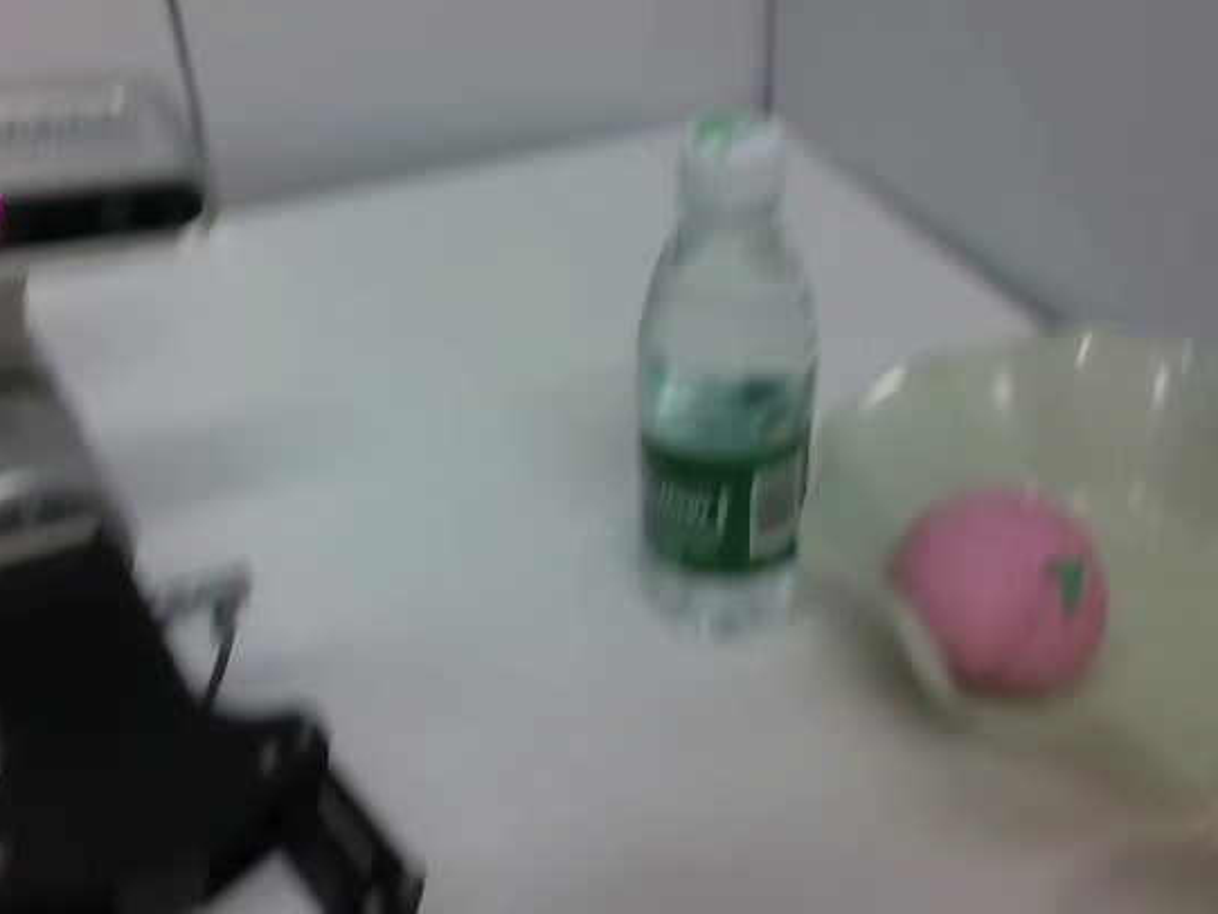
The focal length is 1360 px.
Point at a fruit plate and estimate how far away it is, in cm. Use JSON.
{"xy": [1126, 397], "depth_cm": 52.8}
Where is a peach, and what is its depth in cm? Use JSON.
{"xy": [1002, 590], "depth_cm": 43.3}
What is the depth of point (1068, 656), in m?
0.434
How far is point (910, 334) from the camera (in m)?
0.658
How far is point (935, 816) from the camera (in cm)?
42.6
